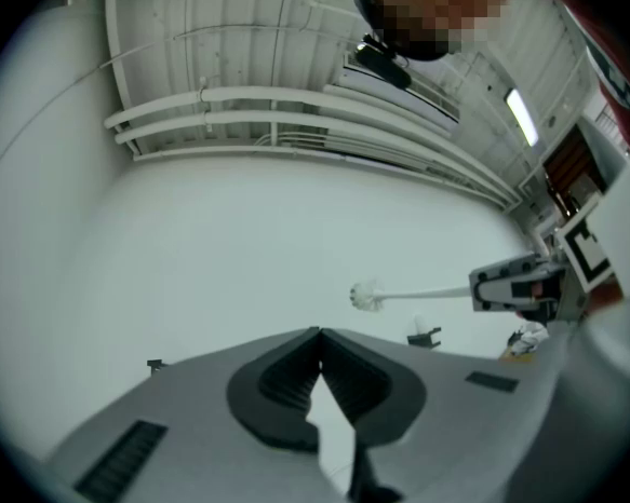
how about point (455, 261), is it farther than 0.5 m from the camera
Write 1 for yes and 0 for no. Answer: 1
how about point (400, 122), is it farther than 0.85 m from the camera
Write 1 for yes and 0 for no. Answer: 1
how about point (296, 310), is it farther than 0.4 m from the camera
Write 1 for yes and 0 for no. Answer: 1
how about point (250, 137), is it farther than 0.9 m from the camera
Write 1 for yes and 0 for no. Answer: 1
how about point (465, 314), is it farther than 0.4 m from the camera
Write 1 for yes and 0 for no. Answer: 1
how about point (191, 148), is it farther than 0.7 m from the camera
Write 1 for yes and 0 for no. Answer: 1
